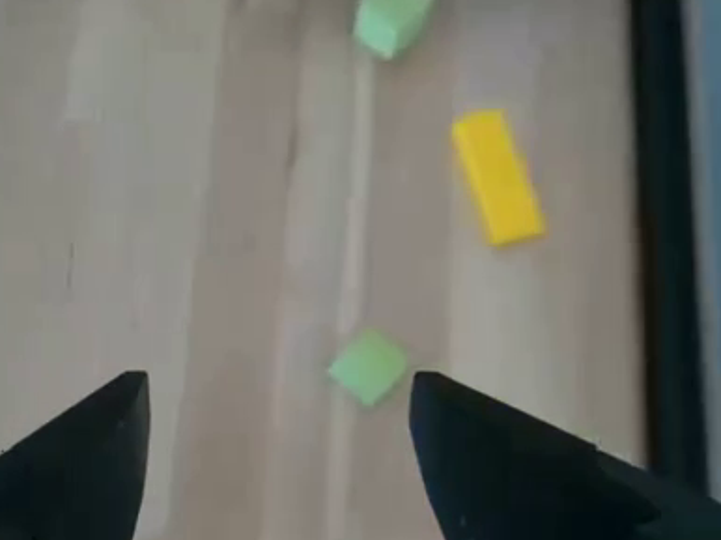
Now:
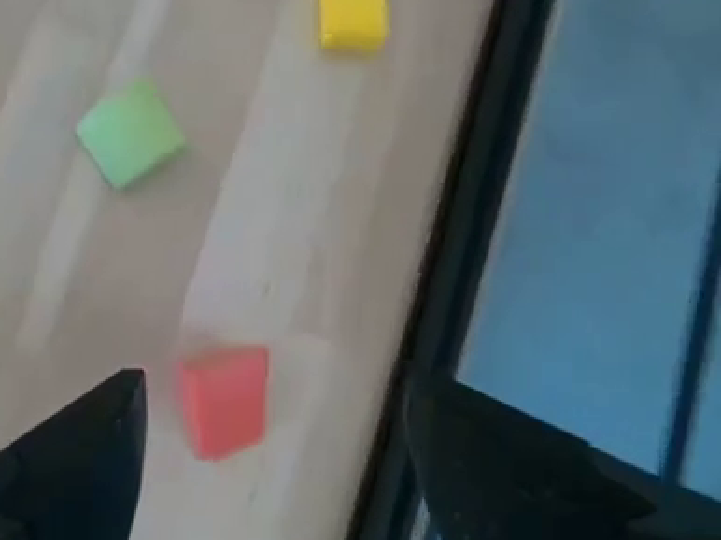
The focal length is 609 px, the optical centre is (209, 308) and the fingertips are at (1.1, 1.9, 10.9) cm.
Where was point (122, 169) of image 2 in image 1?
[369, 393]
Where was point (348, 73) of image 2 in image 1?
[522, 259]
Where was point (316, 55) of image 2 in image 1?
[491, 252]
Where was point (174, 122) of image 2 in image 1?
[400, 351]
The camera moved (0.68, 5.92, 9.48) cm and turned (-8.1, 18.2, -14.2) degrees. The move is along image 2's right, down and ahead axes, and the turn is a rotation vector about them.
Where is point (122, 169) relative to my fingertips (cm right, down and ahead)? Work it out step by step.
Match in image 1: (369, 393)
Lens distortion: small
With the camera's turn undone = (369, 393) rotated by (8.1, -18.2, 14.2) degrees = (159, 317)
Shift in y = 317 - 169 = 148 px
Pixels from centre = 317 - 308 = 9 px
Depth = (focal length × move down - pixels from centre × move ahead) / shift = (609 × 5.92 - 9 × 9.48) / 148 = (3605.28 - 85.32) / 148 = 3519.96 / 148 = 23.8 cm
Right of the camera = (x - centre x) × depth / focal length = (122 - 209) × 23.8 / 609 = -3.4 cm
Down from the camera = (y - centre y) × depth / focal length = (169 - 308) × 23.8 / 609 = -5.4 cm
Offset = (right, down, depth) - fingertips = (-3.4, -5.4, 23.8) - (1.1, 1.9, 10.9) = (-4.5, -7.3, 12.9) cm
Would the fingertips close on that exact spot? no
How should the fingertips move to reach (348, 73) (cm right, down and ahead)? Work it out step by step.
Match in image 1: (522, 259)
Lens distortion: small
With the camera's turn undone = (522, 259) rotated by (8.1, -18.2, 14.2) degrees = (322, 230)
Shift in y = 230 - 73 = 157 px
Pixels from centre = 230 - 308 = -78 px
Depth = (focal length × move down - pixels from centre × move ahead) / shift = (609 × 5.92 - (-78) × 9.48) / 157 = (3605.28 - (-739.44)) / 157 = 4344.72 / 157 = 27.7 cm
Right of the camera = (x - centre x) × depth / focal length = (348 - 209) × 27.7 / 609 = 6.3 cm
Down from the camera = (y - centre y) × depth / focal length = (73 - 308) × 27.7 / 609 = -10.7 cm
Offset = (right, down, depth) - fingertips = (6.3, -10.7, 27.7) - (1.1, 1.9, 10.9) = (5.2, -12.6, 16.8) cm
Would the fingertips close on that exact spot? no
